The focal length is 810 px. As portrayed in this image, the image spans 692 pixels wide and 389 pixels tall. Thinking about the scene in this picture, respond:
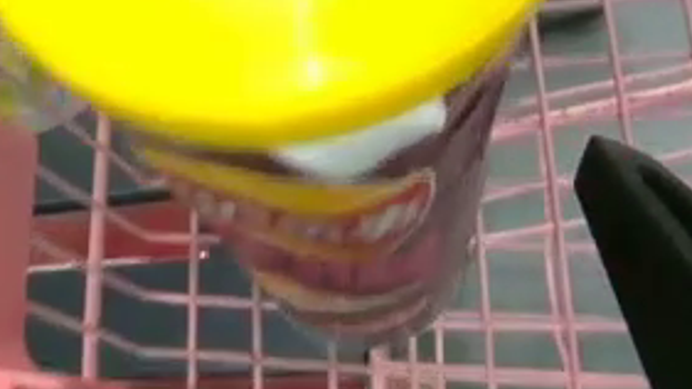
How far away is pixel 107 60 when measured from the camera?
0.079 m

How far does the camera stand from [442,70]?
82mm

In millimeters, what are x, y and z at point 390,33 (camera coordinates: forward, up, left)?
(80, 15, -4)

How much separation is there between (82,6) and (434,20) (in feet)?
0.116

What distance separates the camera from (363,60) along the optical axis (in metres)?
0.079

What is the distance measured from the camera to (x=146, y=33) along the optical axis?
79mm

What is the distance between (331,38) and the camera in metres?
0.079

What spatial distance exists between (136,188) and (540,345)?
53.2cm

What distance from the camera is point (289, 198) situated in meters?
0.105

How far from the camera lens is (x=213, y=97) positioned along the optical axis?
79mm

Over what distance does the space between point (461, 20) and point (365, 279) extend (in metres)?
0.085

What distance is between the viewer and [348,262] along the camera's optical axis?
5.62 inches

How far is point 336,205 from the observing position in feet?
0.355

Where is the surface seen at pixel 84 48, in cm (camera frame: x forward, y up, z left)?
(8.0, 1.5, 2.7)

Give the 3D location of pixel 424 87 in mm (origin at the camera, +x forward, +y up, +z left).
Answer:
(83, 11, -7)
